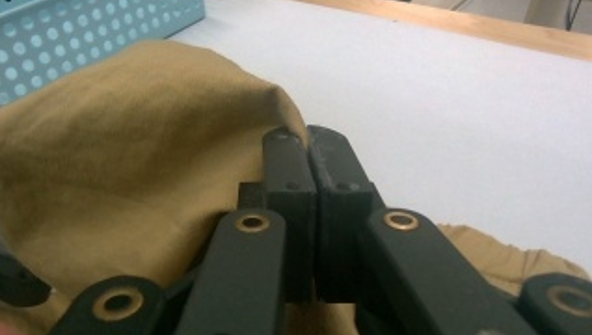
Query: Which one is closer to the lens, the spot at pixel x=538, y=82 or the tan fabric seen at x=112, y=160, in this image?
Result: The tan fabric seen at x=112, y=160.
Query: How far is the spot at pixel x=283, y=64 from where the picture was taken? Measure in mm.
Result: 380 mm.
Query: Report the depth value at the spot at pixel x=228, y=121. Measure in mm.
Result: 118 mm.
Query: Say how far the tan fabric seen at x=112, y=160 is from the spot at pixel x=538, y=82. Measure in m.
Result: 0.334 m.
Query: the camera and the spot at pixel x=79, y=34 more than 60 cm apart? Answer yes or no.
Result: No.
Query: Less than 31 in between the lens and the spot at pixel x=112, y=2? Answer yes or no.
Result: Yes.
